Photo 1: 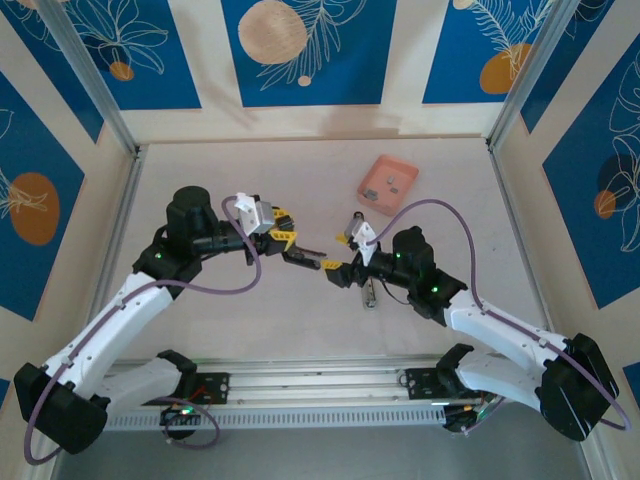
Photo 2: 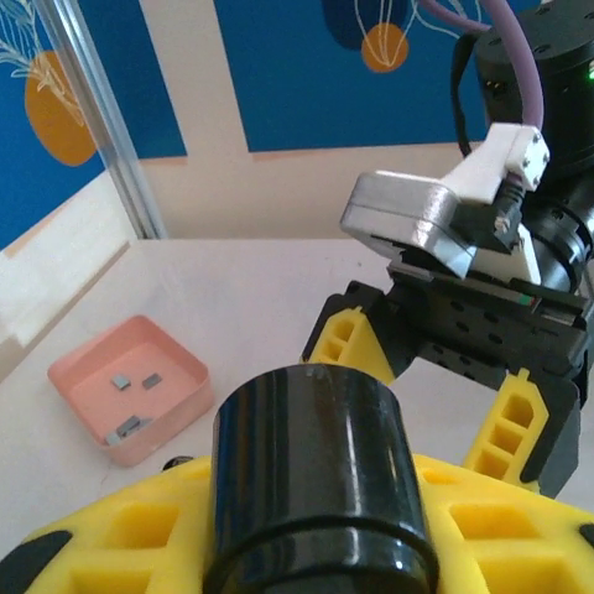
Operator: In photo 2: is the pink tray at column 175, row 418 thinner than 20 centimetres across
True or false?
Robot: True
